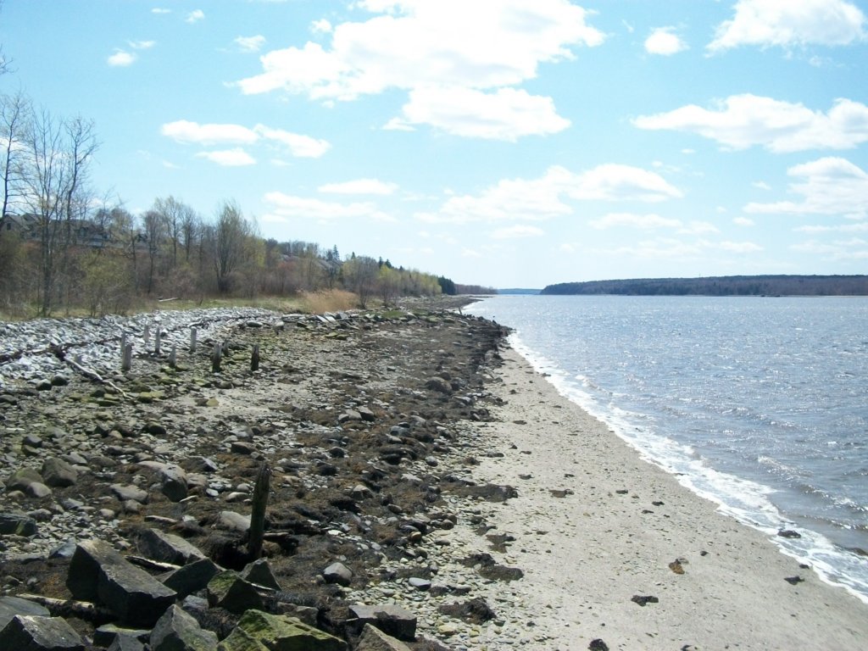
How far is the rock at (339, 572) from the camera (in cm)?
766.4
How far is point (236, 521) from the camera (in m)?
8.492
